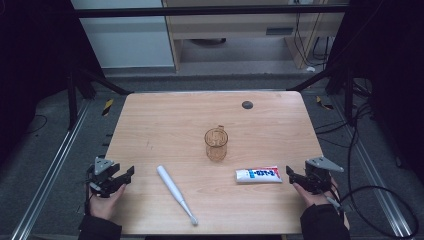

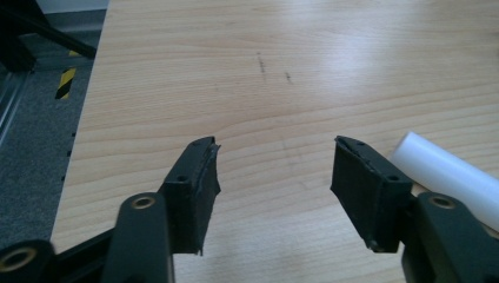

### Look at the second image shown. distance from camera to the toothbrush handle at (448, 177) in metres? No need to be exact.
Depth: 0.15 m.

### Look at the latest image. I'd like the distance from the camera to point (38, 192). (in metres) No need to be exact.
The depth is 0.86 m.

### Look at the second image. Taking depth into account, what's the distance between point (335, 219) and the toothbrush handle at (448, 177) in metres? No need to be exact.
Around 0.07 m.

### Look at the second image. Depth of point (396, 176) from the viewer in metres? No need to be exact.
Depth: 0.07 m.

